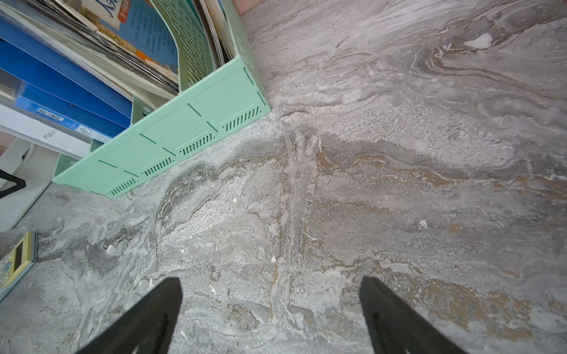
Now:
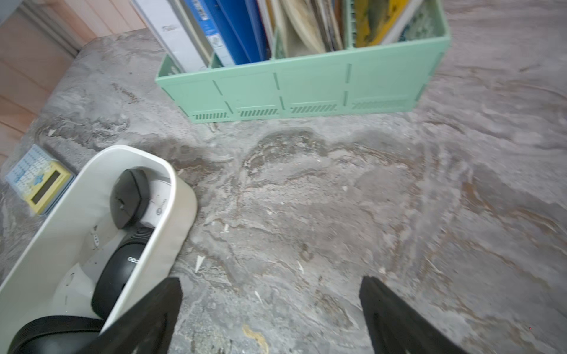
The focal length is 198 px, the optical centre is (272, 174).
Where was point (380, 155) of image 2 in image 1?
[255, 159]
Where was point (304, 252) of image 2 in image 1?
[213, 274]
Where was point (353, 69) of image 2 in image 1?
[194, 105]
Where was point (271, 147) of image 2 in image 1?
[176, 192]
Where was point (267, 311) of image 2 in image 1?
[192, 346]
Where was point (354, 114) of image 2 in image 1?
[232, 134]
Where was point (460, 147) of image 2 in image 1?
[309, 125]
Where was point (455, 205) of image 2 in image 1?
[315, 175]
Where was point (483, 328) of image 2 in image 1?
[354, 273]
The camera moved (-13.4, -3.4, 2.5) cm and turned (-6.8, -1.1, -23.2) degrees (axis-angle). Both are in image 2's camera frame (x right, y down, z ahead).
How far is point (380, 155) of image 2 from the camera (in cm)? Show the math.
Same point in image 1: (255, 159)
Lens distortion: small
Corrected for the turn = (255, 159) rotated by (6.8, 1.1, 23.2) degrees = (271, 131)
Disparity in x = 271 − 380 = -109 px
Pixels from centre = 271 − 272 = -1 px
Depth = (focal length × move right − pixels from centre × move ahead) ÷ disparity = (198 × (-13.4) − (-1) × 2.5) ÷ (-109) = (-2653.2 − (-2.5)) ÷ (-109) = -2650.7 ÷ (-109) = 24.3 cm
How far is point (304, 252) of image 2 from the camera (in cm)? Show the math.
Same point in image 1: (213, 274)
Lens distortion: small, but non-square pixels can throw off triangulation
Depth ≈ 22.3 cm
